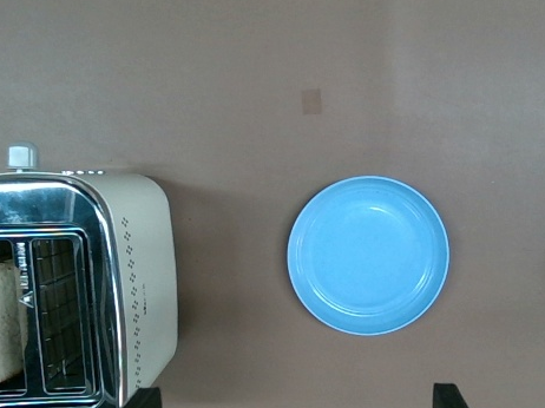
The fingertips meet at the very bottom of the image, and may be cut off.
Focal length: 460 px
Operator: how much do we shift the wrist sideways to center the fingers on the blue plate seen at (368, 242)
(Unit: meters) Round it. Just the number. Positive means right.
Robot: +0.06
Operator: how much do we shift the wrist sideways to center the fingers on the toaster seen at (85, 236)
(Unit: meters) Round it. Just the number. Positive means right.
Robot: -0.20
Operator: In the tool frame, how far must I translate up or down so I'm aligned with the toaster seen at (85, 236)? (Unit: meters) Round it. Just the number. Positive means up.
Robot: +0.03
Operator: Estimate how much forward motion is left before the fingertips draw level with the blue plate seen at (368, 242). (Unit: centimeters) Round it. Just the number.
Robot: 41
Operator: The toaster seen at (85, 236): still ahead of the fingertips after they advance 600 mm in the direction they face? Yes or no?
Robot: No
